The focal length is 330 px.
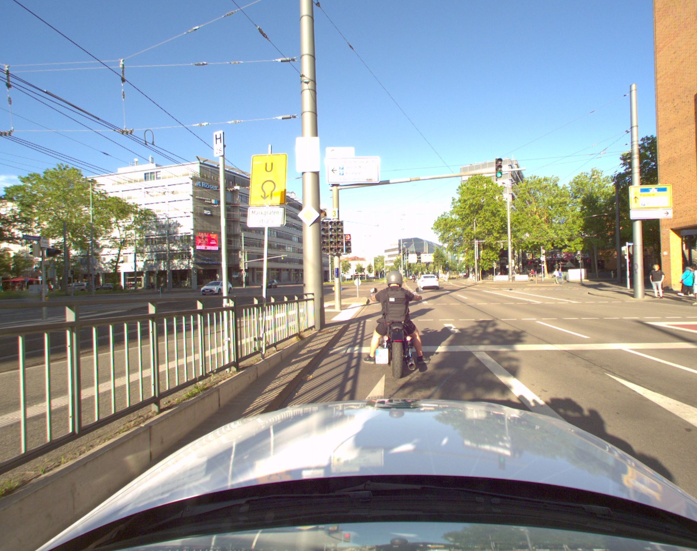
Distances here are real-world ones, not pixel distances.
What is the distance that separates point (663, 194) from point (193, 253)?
232ft

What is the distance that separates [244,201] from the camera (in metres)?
5.55

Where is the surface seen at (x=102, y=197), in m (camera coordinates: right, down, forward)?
(-39.62, -12.61, 59.91)

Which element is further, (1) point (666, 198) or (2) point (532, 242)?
(2) point (532, 242)

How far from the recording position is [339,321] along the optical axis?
1101cm

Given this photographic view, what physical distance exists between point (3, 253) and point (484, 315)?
109 metres

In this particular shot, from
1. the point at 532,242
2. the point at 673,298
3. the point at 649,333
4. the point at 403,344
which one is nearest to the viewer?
the point at 403,344

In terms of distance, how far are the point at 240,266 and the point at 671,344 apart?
75160 millimetres

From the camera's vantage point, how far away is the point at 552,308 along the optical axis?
43.5 feet

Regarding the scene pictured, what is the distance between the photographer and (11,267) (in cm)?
8027

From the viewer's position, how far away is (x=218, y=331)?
4.10 metres

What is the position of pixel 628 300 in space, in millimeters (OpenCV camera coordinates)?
(14405, 1307, 15372)

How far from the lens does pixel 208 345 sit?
3840 mm

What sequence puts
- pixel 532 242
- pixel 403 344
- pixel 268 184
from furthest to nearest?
pixel 532 242, pixel 268 184, pixel 403 344

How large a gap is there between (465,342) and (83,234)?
62.3 meters

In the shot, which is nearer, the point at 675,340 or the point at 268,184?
the point at 268,184

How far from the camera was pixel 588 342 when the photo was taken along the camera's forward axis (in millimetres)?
6624

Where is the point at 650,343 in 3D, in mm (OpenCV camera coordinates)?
(6375, 1423, 6250)

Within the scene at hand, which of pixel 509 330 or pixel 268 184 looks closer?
pixel 268 184

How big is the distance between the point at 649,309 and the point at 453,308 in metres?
7.62

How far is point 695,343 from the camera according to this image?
6121 millimetres

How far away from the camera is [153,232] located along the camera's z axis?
7251 cm

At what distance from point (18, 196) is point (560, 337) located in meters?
71.4
